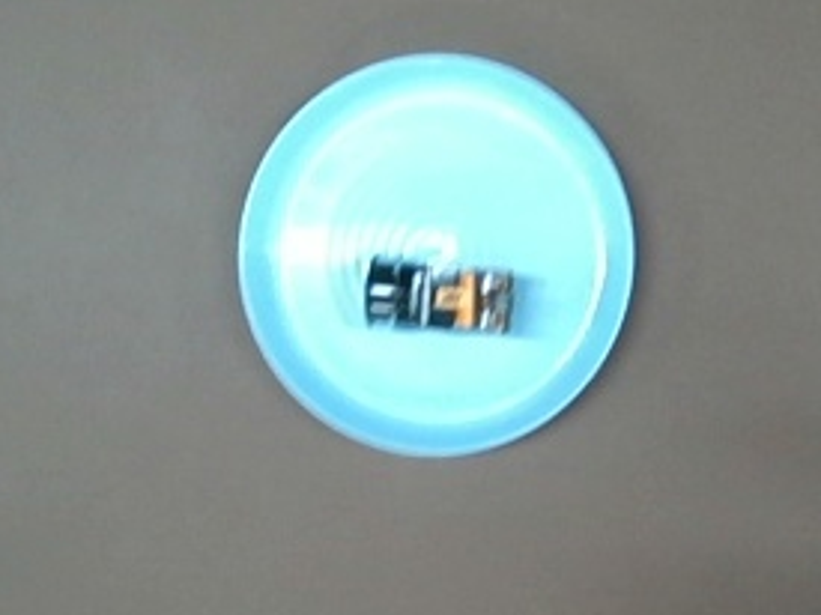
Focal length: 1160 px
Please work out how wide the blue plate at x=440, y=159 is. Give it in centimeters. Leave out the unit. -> 19
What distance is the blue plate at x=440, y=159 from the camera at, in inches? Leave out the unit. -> 22
